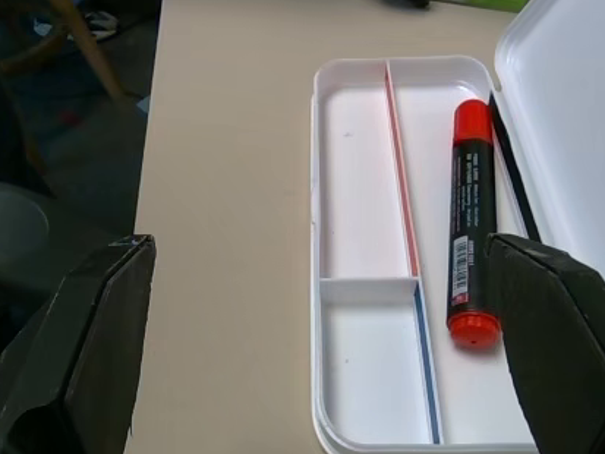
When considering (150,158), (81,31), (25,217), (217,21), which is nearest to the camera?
(150,158)

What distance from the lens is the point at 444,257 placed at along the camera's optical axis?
9.12 inches

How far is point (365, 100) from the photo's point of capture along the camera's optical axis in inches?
11.73

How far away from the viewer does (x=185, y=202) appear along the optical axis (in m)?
0.26

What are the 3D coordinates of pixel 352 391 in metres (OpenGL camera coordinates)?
(0.017, -0.056, -0.197)

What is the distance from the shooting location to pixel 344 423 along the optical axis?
0.625ft

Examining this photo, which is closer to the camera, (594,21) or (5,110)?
(594,21)

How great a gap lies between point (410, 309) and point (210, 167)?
4.57 inches

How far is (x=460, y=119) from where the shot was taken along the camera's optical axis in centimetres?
26.6

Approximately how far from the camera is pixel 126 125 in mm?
1468

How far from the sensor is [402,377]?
200 mm

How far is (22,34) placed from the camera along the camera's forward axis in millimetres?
1641

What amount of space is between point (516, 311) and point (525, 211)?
14.1 centimetres

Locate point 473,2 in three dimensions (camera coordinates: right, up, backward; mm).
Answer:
(103, 136, -350)

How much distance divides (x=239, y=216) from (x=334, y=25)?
0.504 feet

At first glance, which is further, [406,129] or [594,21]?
[406,129]

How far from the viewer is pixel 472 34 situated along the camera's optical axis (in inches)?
13.11

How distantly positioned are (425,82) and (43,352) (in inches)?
10.16

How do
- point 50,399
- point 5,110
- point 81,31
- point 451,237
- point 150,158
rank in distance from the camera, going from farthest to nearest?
point 81,31, point 5,110, point 150,158, point 451,237, point 50,399

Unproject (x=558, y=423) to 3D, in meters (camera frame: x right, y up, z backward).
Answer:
(0.040, -0.031, -0.093)

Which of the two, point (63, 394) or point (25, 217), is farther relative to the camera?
point (25, 217)

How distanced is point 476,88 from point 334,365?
0.17 m

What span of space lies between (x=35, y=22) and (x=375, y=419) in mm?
1835
